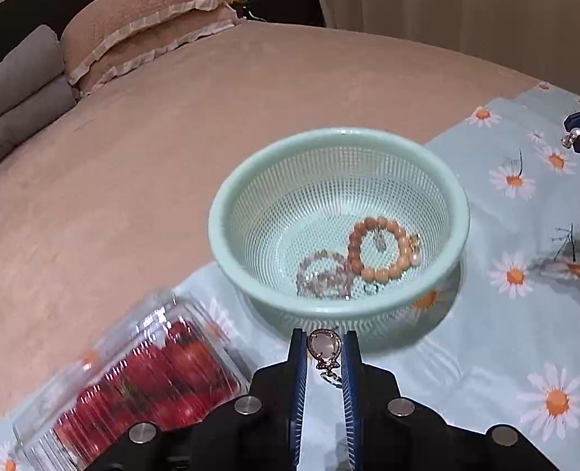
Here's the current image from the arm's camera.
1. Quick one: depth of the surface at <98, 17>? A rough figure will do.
37 in or so.
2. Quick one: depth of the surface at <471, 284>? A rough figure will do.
11 in or so.
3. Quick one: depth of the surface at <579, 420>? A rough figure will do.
6 in or so.
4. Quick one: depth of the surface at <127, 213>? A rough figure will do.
17 in or so.
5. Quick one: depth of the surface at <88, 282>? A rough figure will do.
14 in or so.
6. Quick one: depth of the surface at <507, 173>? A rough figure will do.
14 in or so.
